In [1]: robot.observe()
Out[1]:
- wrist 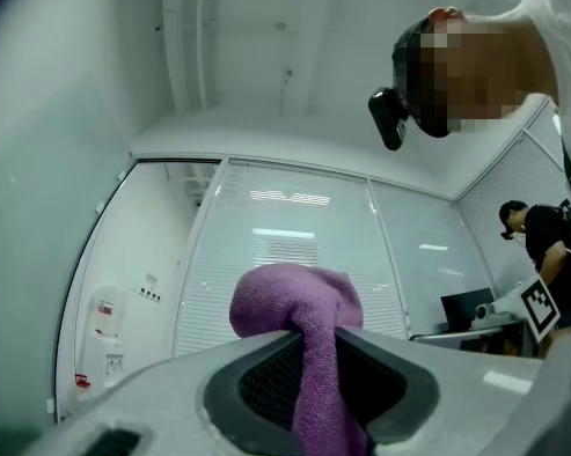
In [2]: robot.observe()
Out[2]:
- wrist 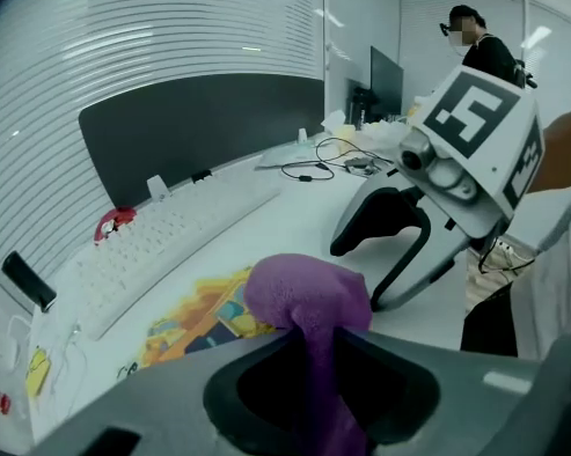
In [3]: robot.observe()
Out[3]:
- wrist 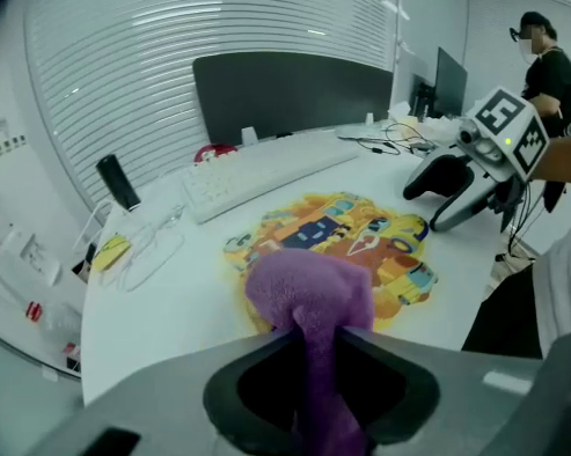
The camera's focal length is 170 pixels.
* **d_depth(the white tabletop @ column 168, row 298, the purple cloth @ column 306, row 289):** 0.06 m
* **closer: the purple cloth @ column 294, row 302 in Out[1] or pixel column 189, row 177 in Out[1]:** the purple cloth @ column 294, row 302 in Out[1]
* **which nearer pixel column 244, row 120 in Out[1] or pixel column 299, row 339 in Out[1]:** pixel column 299, row 339 in Out[1]
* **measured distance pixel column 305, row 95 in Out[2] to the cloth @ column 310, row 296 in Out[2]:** 0.75 m
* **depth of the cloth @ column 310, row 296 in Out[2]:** 0.10 m
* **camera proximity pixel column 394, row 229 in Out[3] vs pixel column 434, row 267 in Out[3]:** pixel column 434, row 267 in Out[3]
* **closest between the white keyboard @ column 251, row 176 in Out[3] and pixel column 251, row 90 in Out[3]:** the white keyboard @ column 251, row 176 in Out[3]
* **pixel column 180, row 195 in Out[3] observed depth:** 0.32 m
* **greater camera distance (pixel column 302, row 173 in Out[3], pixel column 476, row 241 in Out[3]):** pixel column 302, row 173 in Out[3]
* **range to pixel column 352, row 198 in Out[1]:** 1.36 m
